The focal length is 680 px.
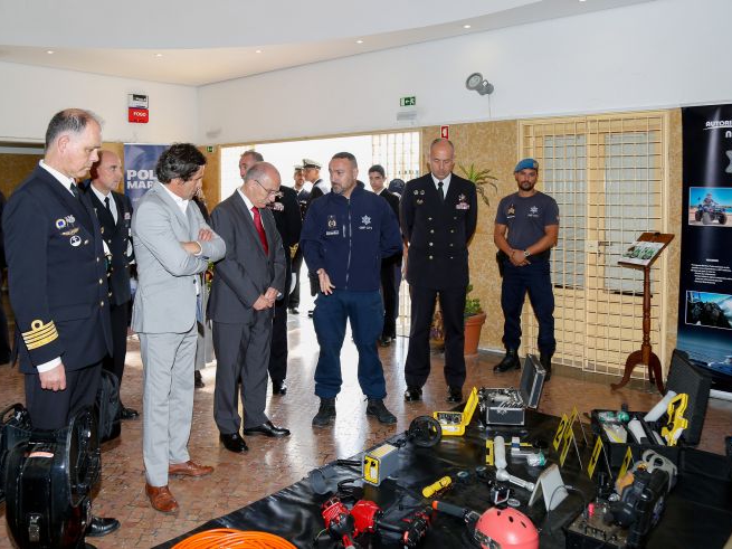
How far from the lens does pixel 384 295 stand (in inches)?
288

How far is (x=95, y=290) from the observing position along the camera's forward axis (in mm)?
2770

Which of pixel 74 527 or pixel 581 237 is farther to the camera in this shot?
pixel 581 237

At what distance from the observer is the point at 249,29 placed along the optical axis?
753cm

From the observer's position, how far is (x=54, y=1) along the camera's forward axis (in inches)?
293

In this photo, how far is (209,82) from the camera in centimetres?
980

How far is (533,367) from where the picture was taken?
12.7 ft

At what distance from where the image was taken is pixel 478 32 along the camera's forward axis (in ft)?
22.4

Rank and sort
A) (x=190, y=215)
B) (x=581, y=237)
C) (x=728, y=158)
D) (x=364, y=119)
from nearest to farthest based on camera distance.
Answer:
1. (x=190, y=215)
2. (x=728, y=158)
3. (x=581, y=237)
4. (x=364, y=119)

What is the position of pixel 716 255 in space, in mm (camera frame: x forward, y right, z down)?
(5463, 2762, -150)

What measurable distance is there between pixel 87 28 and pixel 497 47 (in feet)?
14.9

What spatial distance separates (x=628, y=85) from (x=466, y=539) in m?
4.69

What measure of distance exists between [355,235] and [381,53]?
13.1ft

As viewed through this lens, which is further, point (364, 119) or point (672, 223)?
point (364, 119)

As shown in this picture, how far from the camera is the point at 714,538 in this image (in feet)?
8.34

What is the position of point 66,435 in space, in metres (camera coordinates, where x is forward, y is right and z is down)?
(2.41, -1.09, 0.58)

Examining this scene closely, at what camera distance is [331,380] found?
458 cm

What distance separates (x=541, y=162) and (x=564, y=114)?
51 cm

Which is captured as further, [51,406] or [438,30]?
[438,30]

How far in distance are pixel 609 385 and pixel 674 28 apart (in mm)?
3000

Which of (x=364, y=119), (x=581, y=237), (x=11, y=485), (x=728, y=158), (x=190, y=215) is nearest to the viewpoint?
(x=11, y=485)

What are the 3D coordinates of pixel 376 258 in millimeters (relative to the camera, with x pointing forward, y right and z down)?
(4507, 65, -104)

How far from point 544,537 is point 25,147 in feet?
33.0
